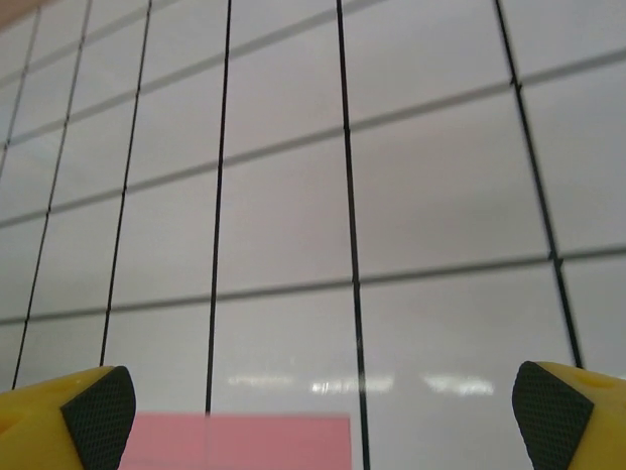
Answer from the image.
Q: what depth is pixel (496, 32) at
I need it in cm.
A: 23.3 cm
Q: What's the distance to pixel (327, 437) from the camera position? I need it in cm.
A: 20.8 cm
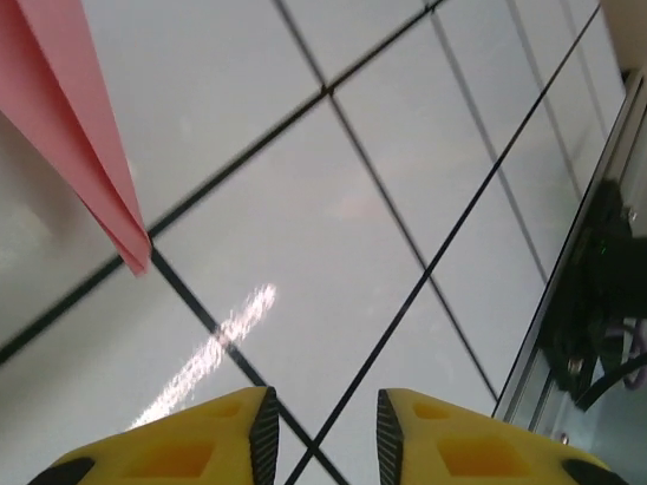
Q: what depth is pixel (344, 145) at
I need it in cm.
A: 19.8 cm
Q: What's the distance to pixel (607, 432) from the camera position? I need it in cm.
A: 38.5 cm
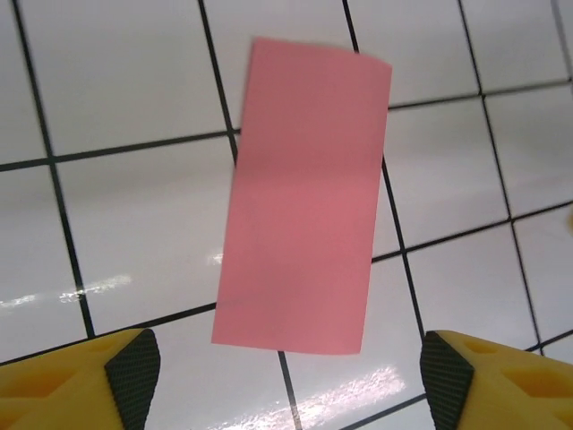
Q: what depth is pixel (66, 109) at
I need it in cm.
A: 19.4 cm
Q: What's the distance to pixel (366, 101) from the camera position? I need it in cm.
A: 24.5 cm
